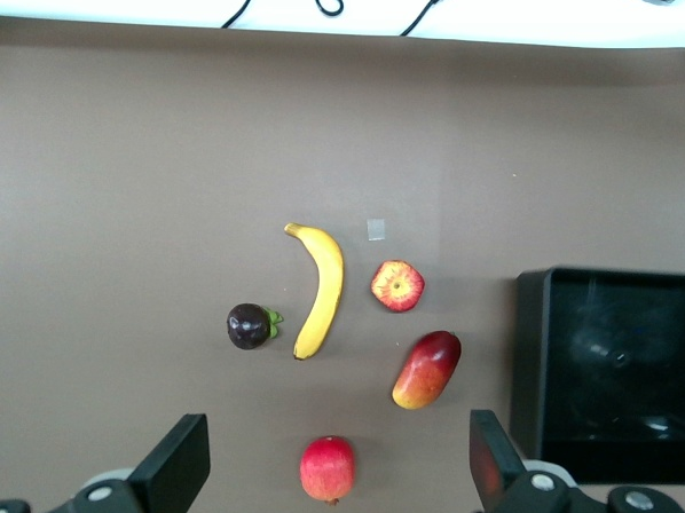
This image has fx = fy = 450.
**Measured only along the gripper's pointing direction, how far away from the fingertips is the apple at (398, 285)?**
16.5 inches.

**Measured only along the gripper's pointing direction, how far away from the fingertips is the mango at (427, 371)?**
16.4 inches.

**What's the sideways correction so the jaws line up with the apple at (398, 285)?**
1.8 inches right.

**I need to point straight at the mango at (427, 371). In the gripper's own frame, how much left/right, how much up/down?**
3.4 inches right / 5.1 inches down.

